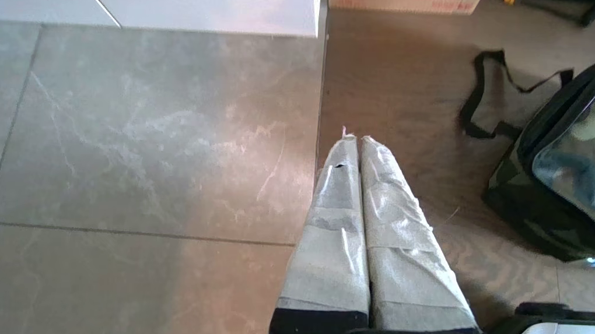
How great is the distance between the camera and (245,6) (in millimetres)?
566

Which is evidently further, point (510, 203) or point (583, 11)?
point (583, 11)

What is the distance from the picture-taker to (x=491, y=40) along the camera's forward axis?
2.320 feet

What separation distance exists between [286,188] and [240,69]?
10.16 inches

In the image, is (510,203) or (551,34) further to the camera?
(551,34)

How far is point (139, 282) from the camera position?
0.634 metres

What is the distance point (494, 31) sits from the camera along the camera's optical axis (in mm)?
711

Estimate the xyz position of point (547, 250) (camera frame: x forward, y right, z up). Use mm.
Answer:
(579, 417, -139)

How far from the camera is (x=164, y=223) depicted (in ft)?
2.166

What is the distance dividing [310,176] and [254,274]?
0.195 m

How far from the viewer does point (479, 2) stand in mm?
729

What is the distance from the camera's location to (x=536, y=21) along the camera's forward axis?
2.324 feet

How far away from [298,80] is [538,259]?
0.534 meters

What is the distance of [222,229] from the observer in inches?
25.63

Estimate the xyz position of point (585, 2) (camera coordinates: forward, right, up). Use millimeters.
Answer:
(699, 581, 333)

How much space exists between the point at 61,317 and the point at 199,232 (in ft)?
0.842

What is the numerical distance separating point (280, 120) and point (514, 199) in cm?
42.0

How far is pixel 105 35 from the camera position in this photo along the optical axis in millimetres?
780

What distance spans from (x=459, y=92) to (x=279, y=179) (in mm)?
379

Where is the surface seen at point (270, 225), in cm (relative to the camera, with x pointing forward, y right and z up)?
(64.9, -4.1, -10.2)
